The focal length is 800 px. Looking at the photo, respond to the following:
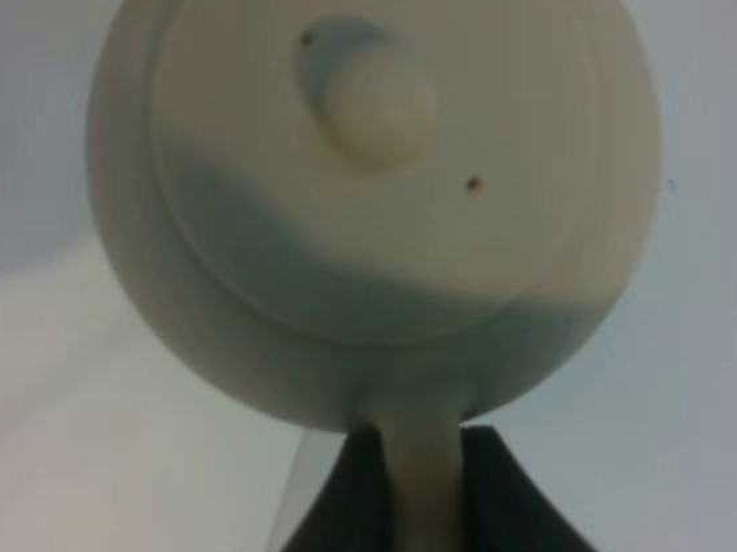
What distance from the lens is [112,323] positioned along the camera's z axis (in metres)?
0.26

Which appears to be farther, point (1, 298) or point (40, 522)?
point (40, 522)

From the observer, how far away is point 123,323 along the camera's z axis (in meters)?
0.26

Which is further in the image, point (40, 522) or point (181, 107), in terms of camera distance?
point (40, 522)

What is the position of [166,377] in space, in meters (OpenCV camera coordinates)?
(-0.073, 0.037, 0.296)

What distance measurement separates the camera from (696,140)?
0.31 metres

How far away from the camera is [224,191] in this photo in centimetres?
16.9

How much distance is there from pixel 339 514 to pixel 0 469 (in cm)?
19.1

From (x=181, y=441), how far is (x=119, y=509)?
33mm

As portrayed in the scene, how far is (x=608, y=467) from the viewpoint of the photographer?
14.88 inches

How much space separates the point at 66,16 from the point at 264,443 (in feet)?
0.81

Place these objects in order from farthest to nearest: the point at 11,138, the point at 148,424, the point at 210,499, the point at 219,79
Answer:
the point at 210,499 → the point at 148,424 → the point at 11,138 → the point at 219,79

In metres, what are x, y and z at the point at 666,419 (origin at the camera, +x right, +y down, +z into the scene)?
(0.137, 0.066, 0.370)

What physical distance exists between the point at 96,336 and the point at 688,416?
264mm

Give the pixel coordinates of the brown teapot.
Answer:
(372, 170)

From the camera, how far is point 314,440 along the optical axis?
17.40 inches

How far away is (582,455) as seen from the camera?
37.2cm

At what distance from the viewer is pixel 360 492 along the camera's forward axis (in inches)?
3.80
